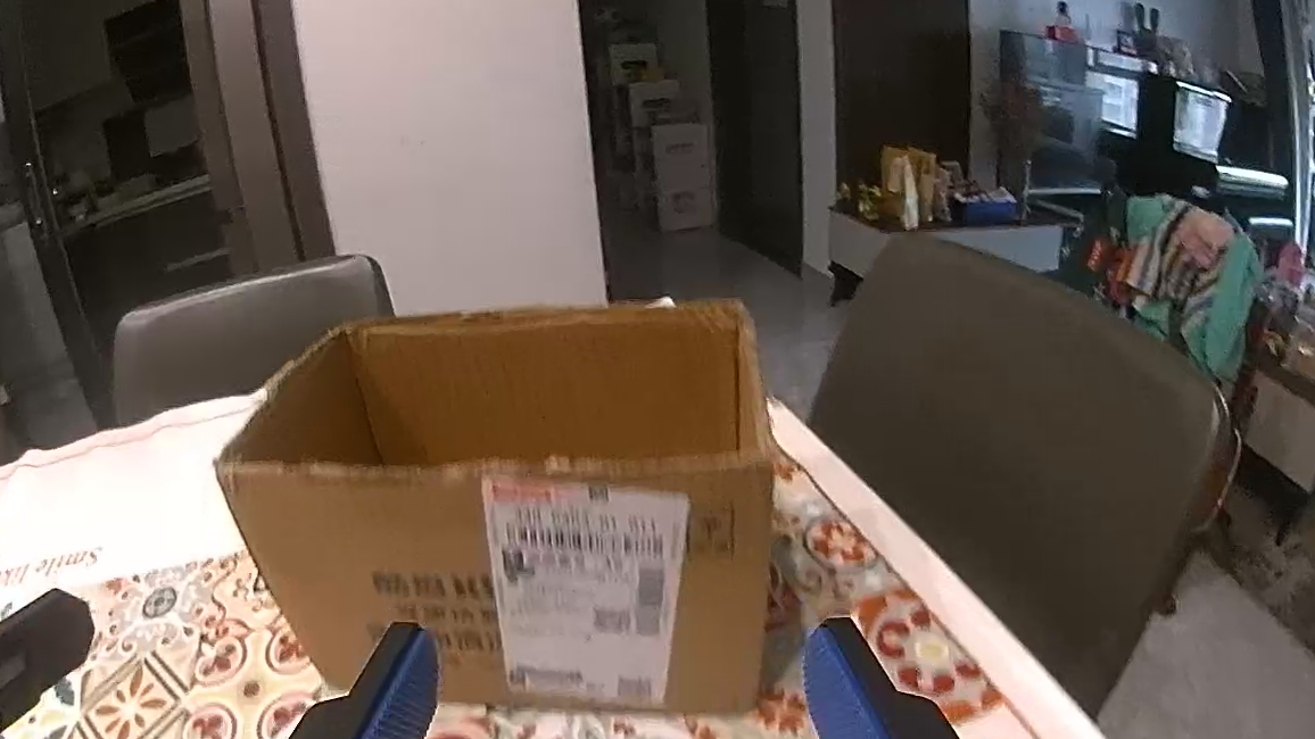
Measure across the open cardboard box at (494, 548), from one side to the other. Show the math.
Actual span ~ 20.3 cm
Edge pixels: (494, 313), (494, 703)
Span in pixels = 703 - 313 = 390 px
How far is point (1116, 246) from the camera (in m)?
1.019
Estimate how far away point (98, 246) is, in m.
2.727
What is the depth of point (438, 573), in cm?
27.6
